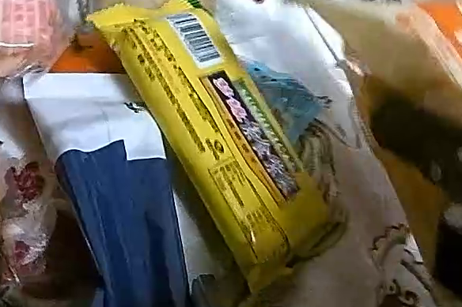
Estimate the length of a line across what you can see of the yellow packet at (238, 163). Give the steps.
True size ≈ 10.4 cm
Opposite edges: (147, 9), (295, 259)
Size in pixels = √((295 - 147)² + (259 - 9)²) = 291 px
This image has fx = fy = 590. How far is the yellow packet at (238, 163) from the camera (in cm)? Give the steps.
Distance from the camera = focal length · true size / size in pixels = 590 · 10.4 / 291 = 21.1 cm
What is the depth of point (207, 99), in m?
0.204
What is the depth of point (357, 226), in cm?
21.7
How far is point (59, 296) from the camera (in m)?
0.168
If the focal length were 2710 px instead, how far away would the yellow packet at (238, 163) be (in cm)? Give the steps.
Distance from the camera = focal length · true size / size in pixels = 2710 · 10.4 / 291 = 96.9 cm
